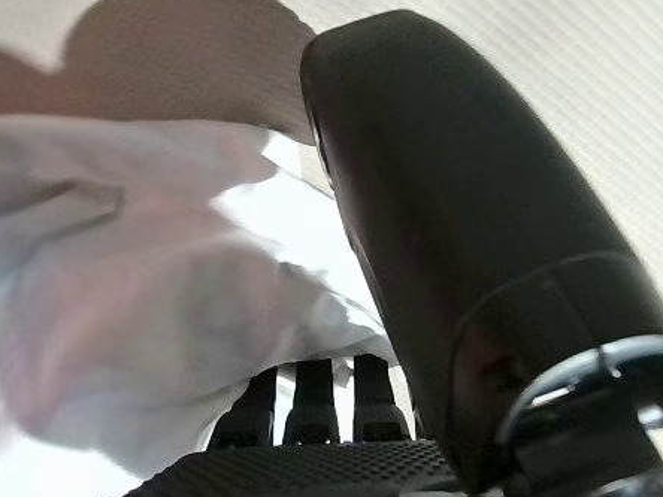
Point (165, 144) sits 12.8 cm from the camera.
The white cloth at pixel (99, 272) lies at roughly 13.2 cm from the camera.
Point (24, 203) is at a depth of 13.3 cm.
